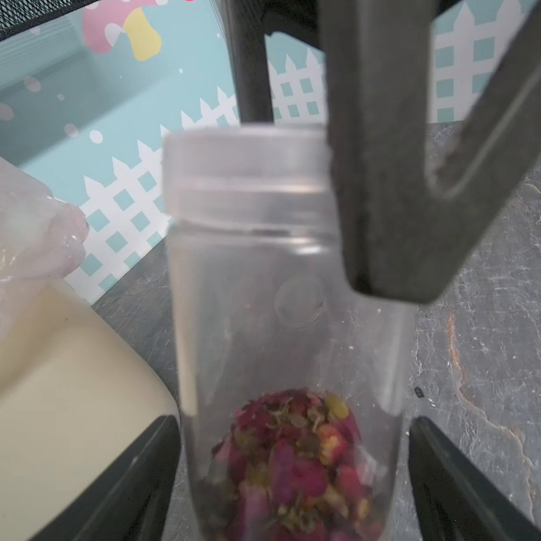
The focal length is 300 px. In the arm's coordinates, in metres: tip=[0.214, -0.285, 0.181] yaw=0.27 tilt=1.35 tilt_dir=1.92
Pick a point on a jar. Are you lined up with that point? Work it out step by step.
Jar: at (294, 350)
Going straight down, the gripper lands at: (291, 433)
Gap right in the image ≈ 0.016 m
Gap up in the image ≈ -0.002 m
Image right, in the arm's axes = (cos(yaw), sin(yaw)) = (cos(0.27), sin(0.27)) = (0.964, 0.267)
Image up, in the arm's axes = (-sin(yaw), cos(yaw)) = (-0.267, 0.964)
Move = gap right × image right + gap up × image up = 0.016 × (0.964, 0.267) + (-0.002) × (-0.267, 0.964) = (0.016, 0.002) m
New position = tip + move = (0.214, -0.285) + (0.016, 0.002) = (0.230, -0.283) m
Length of the move = √(0.016² + 0.002²) = 0.016 m
Lined up (within 0.02 m)? 0.016 < 0.02, so yes
